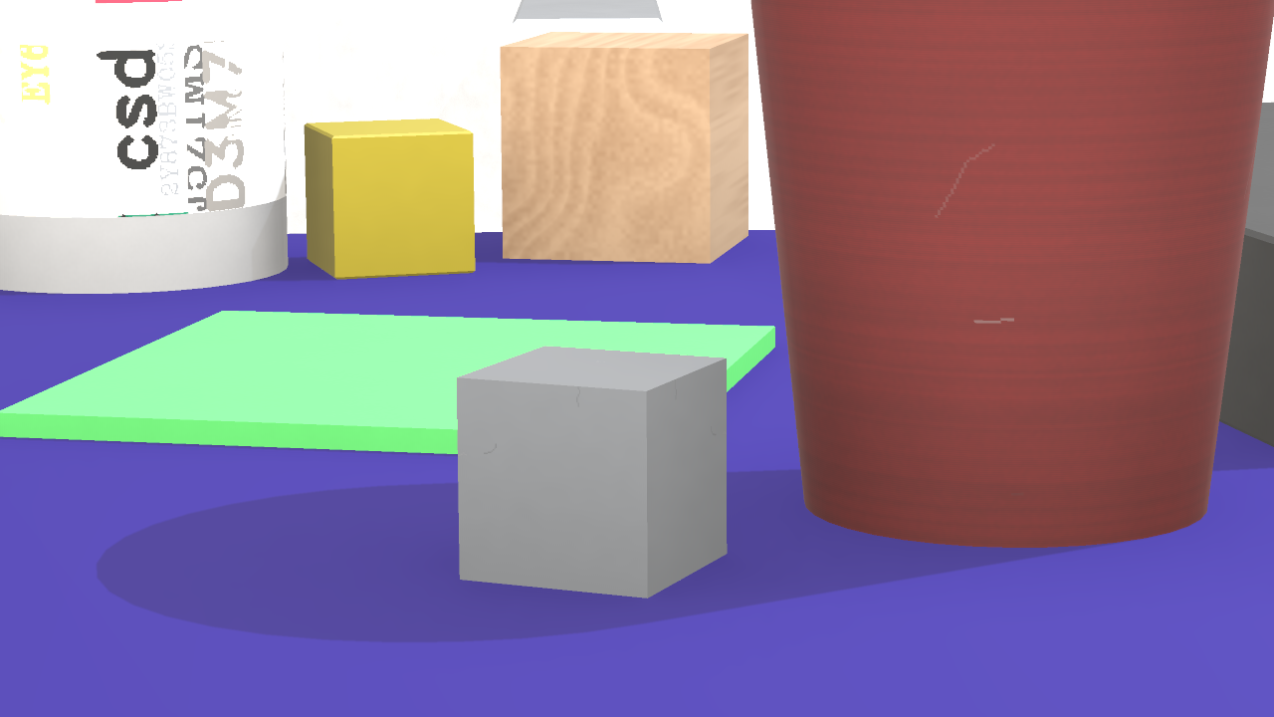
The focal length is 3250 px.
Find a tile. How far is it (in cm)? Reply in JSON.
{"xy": [330, 377], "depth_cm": 52.0}
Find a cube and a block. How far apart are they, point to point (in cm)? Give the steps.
Cube: at (624, 146), depth ≈ 67.2 cm
Block: at (389, 198), depth ≈ 65.3 cm
Offset in the image plane ≈ 4.9 cm
Depth offset = 67.2 − 65.3 = 1.9 cm
Distance = √(offset in the image plane² + depth offset²) = √(4.9² + 1.9²) = 5.3 cm
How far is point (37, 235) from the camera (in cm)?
63.6
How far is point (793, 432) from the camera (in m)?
0.492
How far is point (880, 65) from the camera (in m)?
0.405
